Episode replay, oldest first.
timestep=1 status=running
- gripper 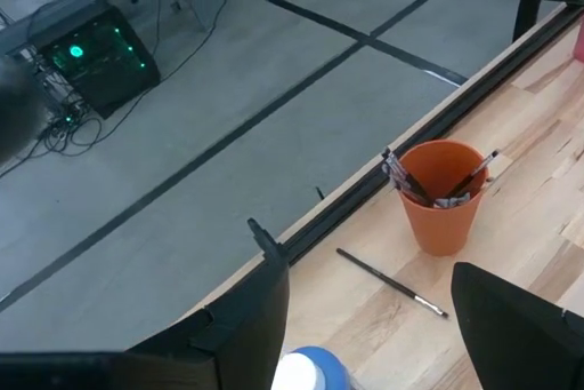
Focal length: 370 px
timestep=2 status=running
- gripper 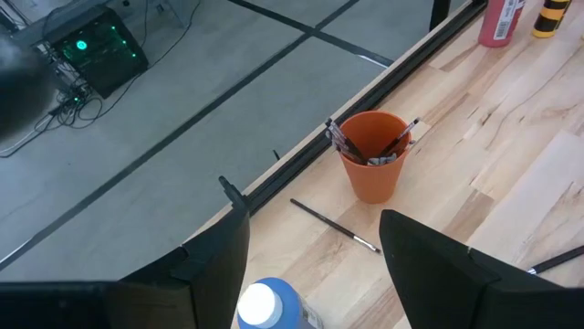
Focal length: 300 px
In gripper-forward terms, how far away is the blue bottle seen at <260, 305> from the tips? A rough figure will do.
60 millimeters
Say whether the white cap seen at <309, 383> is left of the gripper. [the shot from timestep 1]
Yes
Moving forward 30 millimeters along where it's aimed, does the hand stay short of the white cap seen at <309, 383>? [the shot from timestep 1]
Yes
